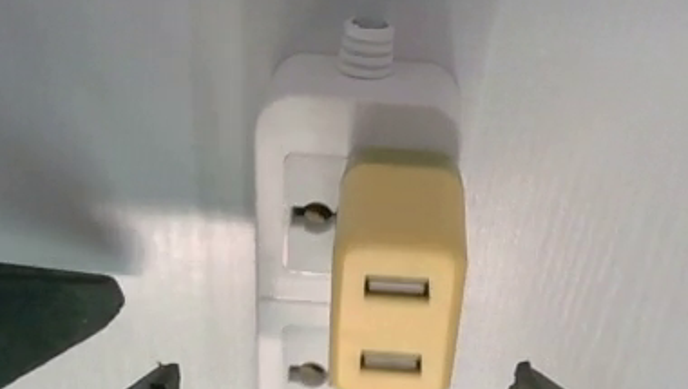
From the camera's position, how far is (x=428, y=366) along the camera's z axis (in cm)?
15.5

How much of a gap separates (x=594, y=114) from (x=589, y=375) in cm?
8.8

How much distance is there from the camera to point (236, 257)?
0.234 m

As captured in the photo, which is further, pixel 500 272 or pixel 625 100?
pixel 500 272

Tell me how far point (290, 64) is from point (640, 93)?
3.55 inches

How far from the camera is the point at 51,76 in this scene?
21.3 centimetres

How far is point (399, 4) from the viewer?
19.9 centimetres

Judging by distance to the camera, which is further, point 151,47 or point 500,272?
point 500,272

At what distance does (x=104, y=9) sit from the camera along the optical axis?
20.5 centimetres

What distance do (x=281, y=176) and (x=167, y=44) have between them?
5.0cm

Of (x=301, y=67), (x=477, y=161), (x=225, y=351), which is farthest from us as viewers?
(x=225, y=351)

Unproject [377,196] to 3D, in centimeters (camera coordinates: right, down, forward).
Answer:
(0.7, 0.1, 15.9)

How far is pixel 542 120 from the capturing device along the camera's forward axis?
0.210 metres

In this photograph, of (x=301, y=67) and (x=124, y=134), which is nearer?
(x=301, y=67)

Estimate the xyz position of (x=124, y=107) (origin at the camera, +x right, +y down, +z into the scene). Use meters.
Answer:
(-0.059, -0.023, 0.215)

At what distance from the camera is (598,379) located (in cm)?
24.6

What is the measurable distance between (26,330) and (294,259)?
0.254 feet

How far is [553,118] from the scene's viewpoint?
0.210 meters

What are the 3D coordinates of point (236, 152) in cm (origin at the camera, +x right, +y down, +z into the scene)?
(-3.0, -1.1, 21.9)

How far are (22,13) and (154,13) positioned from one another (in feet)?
0.113

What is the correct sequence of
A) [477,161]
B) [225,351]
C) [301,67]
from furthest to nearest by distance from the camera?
[225,351] → [477,161] → [301,67]

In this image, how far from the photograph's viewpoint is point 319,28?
0.666 ft

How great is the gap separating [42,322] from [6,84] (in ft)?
0.213
